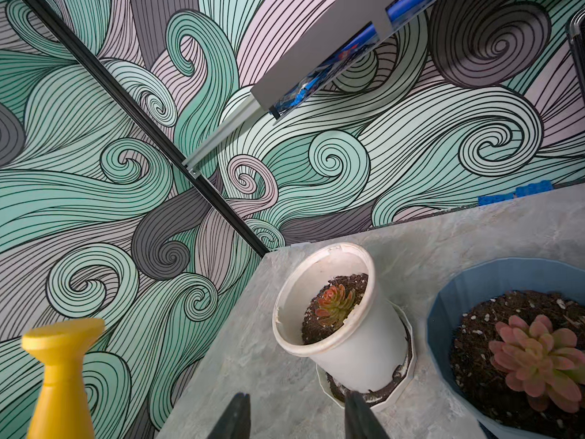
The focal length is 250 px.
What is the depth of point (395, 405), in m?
0.32
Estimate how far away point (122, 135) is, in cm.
69.5
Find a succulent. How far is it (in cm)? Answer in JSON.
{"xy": [546, 368], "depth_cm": 18.9}
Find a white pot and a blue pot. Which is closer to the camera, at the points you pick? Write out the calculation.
White pot: at (361, 354), depth ≈ 30.0 cm
Blue pot: at (482, 282), depth ≈ 27.0 cm
Depths: 27.0 < 30.0
Closer to the camera: blue pot
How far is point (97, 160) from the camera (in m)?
0.64
